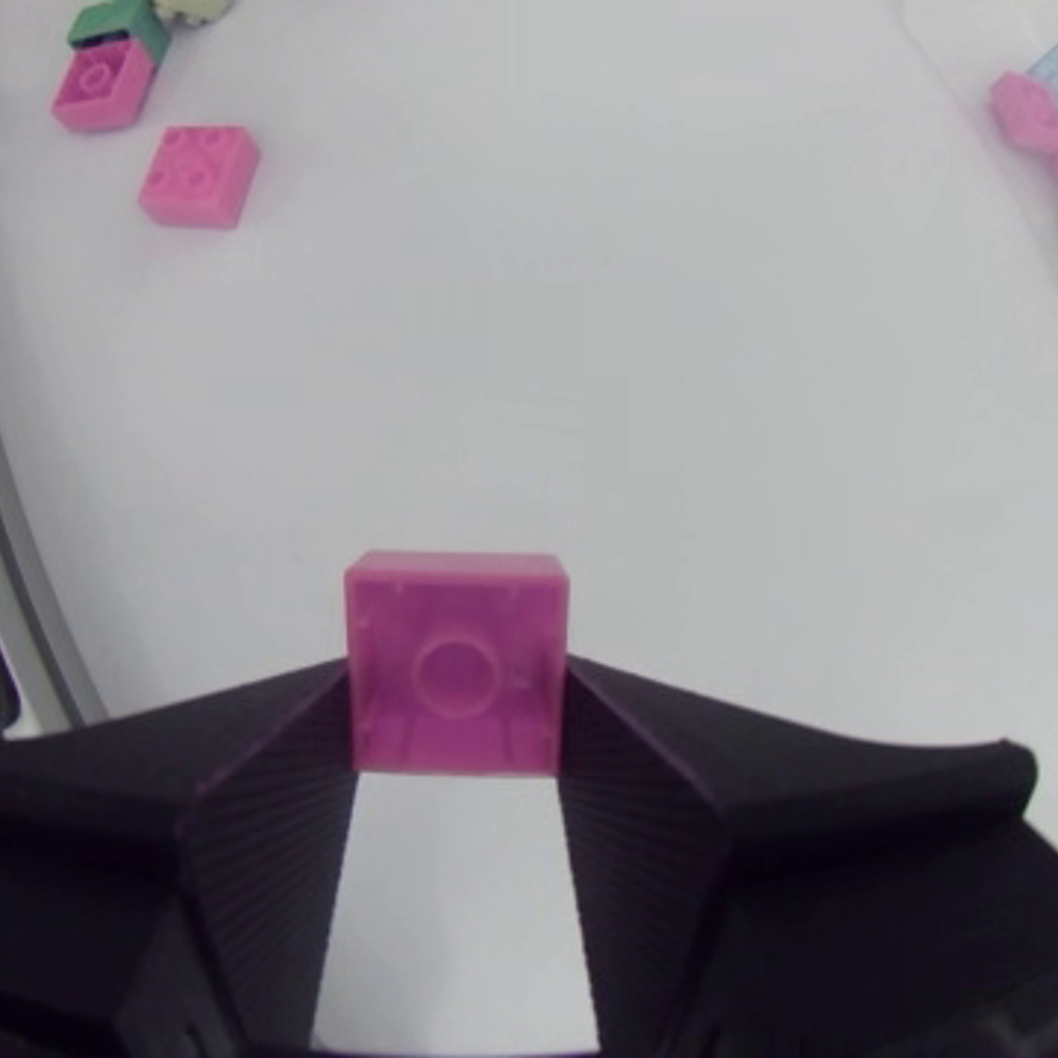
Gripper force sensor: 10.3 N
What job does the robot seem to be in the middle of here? Picking up and moving toy bricks
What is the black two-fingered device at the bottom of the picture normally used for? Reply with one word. Gripping
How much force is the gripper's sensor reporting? 10.3 N
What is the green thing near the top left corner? It is a green toy building brick.
Quick check: width of the held pink brick at (x=454, y=653)? Roughly is fine. Write numbers in words. Thirty-one millimetres.
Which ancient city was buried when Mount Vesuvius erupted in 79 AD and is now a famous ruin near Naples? The city was Pompeii.
